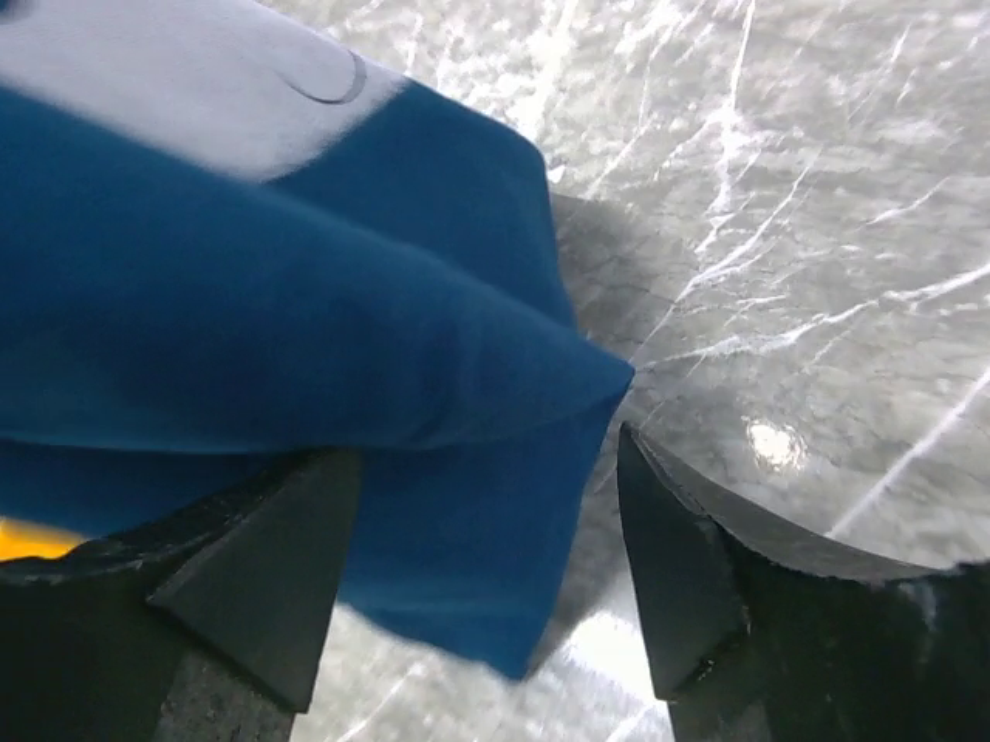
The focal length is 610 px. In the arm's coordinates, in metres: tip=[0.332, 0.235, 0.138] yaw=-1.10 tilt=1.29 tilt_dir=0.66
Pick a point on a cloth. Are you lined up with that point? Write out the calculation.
Cloth: at (273, 251)
Going straight down, the gripper lands at: (485, 443)
Gap right in the image ≈ -0.007 m
Gap up in the image ≈ 0.026 m
Image right, in the arm's axes = (cos(yaw), sin(yaw)) = (cos(-1.10), sin(-1.10)) = (0.454, -0.891)
Image up, in the arm's axes = (-sin(yaw), cos(yaw)) = (0.891, 0.454)
Move = gap right × image right + gap up × image up = -0.007 × (0.454, -0.891) + 0.026 × (0.891, 0.454) = (0.020, 0.018) m
Target = tip + move = (0.332, 0.235) + (0.020, 0.018) = (0.352, 0.253) m
Distance to move = √(0.020² + 0.018²) = 0.027 m
Lined up (within 0.02 m)? 0.027 ≥ 0.02, so no
